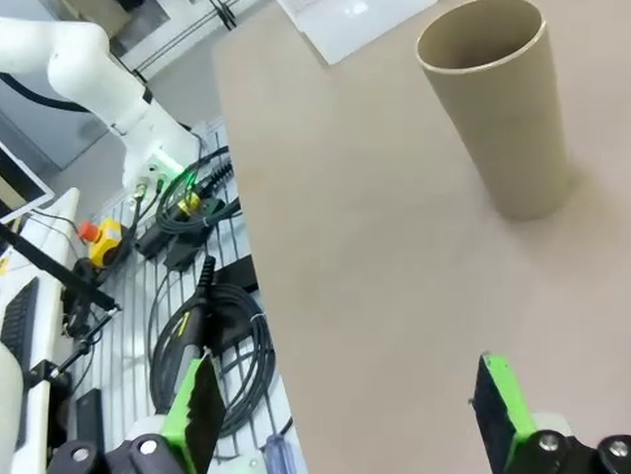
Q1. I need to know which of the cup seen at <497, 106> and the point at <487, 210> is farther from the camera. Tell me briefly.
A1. The point at <487, 210>.

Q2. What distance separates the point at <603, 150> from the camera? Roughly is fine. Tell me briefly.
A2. 34 centimeters.

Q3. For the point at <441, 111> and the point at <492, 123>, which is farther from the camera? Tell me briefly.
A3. My answer is the point at <441, 111>.

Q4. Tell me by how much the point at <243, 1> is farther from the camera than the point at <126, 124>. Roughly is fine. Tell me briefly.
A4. By about 288 centimeters.

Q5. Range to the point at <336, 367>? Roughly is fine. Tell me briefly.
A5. I'd estimate 37 centimeters.

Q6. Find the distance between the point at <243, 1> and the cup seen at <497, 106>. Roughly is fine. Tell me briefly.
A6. Around 406 centimeters, point to point.

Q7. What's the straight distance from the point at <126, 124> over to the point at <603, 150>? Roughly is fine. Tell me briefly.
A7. Around 82 centimeters.

